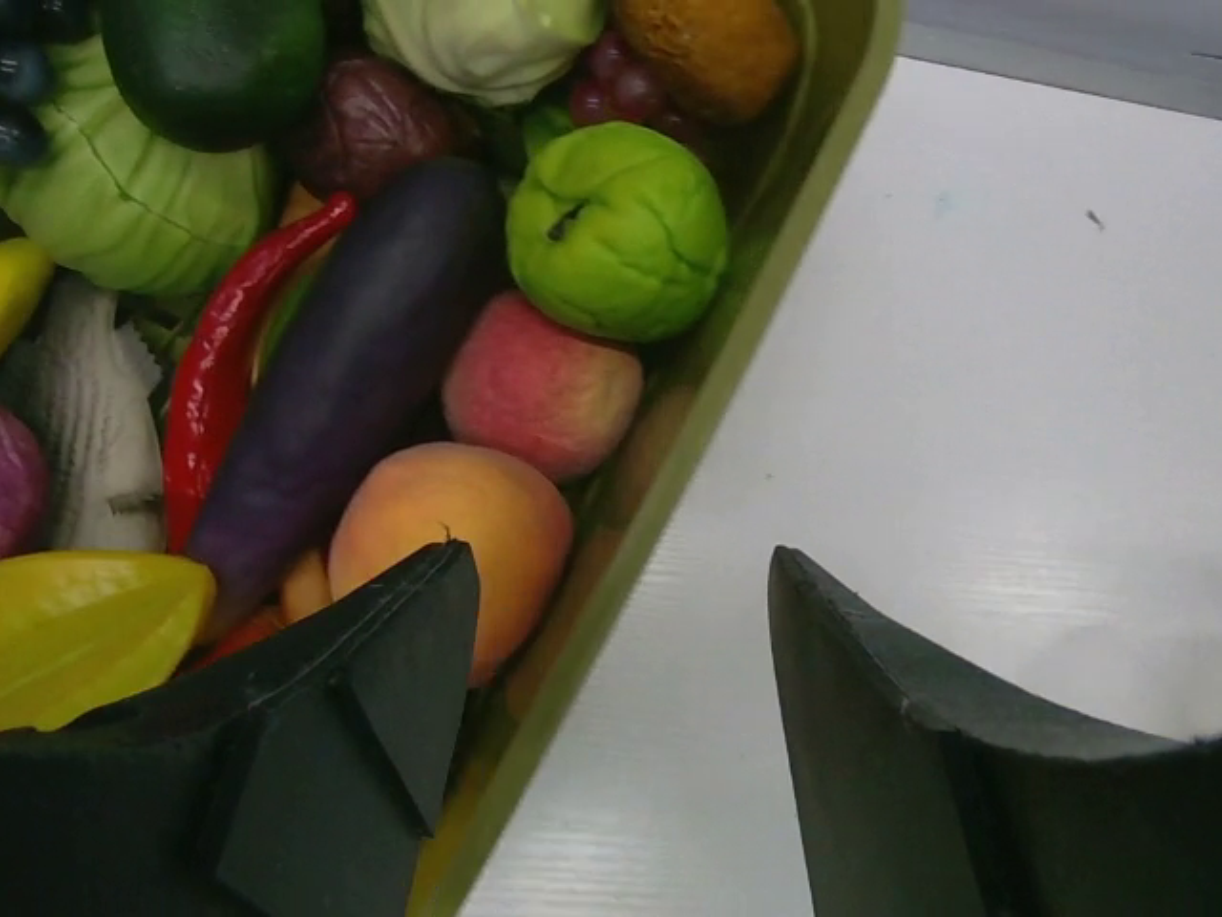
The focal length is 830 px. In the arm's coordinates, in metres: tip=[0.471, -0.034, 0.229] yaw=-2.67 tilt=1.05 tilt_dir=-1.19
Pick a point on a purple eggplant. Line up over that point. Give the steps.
Purple eggplant: at (405, 281)
Spot straight below the gripper: (593, 569)
Offset right in the image: about -0.054 m
Offset up in the image: about 0.085 m
Image right, in the arm's axes = (cos(yaw), sin(yaw)) = (cos(-2.67), sin(-2.67)) = (-0.891, -0.454)
Image up, in the arm's axes = (-sin(yaw), cos(yaw)) = (0.454, -0.891)
Move = offset right * image right + offset up * image up = -0.054 * (-0.891, -0.454) + 0.085 * (0.454, -0.891) = (0.087, -0.051) m
Target = tip + move = (0.471, -0.034) + (0.087, -0.051) = (0.558, -0.085) m
Length of the move = sqrt(0.087^2 + (-0.051)^2) = 0.101 m
Lined up before moving (within 0.02 m)? 0.101 >= 0.02, so no
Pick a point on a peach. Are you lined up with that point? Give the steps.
Peach: at (445, 491)
Spot straight below the gripper: (593, 569)
Offset right in the image: about -0.041 m
Offset up in the image: about 0.023 m
Image right, in the arm's axes = (cos(yaw), sin(yaw)) = (cos(-2.67), sin(-2.67)) = (-0.891, -0.454)
Image up, in the arm's axes = (-sin(yaw), cos(yaw)) = (0.454, -0.891)
Move = offset right * image right + offset up * image up = -0.041 * (-0.891, -0.454) + 0.023 * (0.454, -0.891) = (0.047, -0.002) m
Target = tip + move = (0.471, -0.034) + (0.047, -0.002) = (0.518, -0.036) m
Length of the move = sqrt(0.047^2 + (-0.002)^2) = 0.047 m
Lined up (within 0.02 m)? 0.047 >= 0.02, so no
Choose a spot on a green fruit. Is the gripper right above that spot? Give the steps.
Green fruit: at (613, 224)
Spot straight below the gripper: (593, 569)
Offset right in the image: about 0.004 m
Offset up in the image: about 0.097 m
Image right, in the arm's axes = (cos(yaw), sin(yaw)) = (cos(-2.67), sin(-2.67)) = (-0.891, -0.454)
Image up, in the arm's axes = (-sin(yaw), cos(yaw)) = (0.454, -0.891)
Move = offset right * image right + offset up * image up = 0.004 * (-0.891, -0.454) + 0.097 * (0.454, -0.891) = (0.040, -0.088) m
Target = tip + move = (0.471, -0.034) + (0.040, -0.088) = (0.511, -0.122) m
Length of the move = sqrt(0.040^2 + (-0.088)^2) = 0.097 m
Lined up (within 0.02 m)? 0.097 >= 0.02, so no
